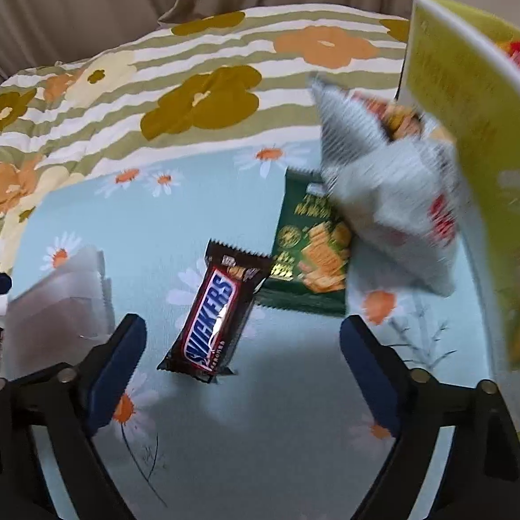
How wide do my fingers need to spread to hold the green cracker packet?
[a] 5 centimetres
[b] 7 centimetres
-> a
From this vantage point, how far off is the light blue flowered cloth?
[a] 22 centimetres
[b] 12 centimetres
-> b
